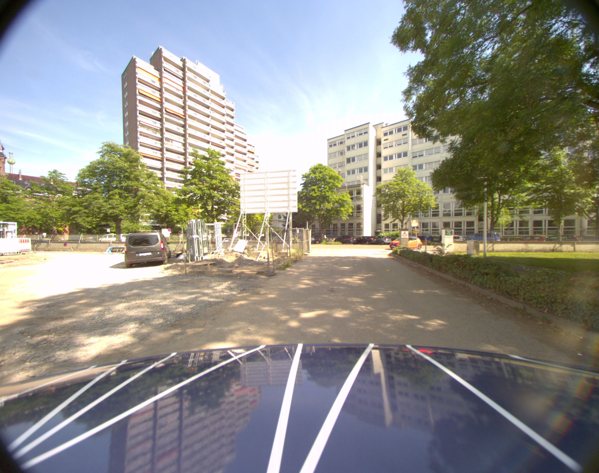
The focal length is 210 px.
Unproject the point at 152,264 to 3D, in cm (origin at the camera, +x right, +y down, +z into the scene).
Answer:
(-901, 157, 1277)

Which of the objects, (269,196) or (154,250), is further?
(269,196)

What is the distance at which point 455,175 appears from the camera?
282 inches

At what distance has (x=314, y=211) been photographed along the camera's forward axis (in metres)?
34.1

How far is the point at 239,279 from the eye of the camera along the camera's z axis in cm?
807

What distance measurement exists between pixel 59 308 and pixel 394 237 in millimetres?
42325

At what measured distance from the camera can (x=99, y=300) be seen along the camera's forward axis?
588 cm

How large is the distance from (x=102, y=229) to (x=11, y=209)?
32118mm

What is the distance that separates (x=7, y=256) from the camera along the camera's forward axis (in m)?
14.9

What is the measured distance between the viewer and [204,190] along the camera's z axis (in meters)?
21.7

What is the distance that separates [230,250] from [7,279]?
388 inches

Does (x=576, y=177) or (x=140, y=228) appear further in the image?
(x=140, y=228)

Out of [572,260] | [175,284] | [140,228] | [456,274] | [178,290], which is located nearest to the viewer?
[456,274]

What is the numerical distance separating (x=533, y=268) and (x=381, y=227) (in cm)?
4049

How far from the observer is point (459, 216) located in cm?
4015

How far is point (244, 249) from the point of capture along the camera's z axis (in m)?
15.3

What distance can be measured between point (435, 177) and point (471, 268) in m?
3.15

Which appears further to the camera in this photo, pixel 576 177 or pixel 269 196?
pixel 269 196

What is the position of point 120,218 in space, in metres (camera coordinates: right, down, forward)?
(-21.19, -2.44, 24.71)

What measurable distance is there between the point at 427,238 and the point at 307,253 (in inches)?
1278

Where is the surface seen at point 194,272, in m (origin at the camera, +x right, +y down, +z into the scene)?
(-4.63, 1.48, 9.17)

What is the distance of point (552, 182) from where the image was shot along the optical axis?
1714cm

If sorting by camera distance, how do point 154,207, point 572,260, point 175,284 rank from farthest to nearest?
point 154,207 → point 572,260 → point 175,284
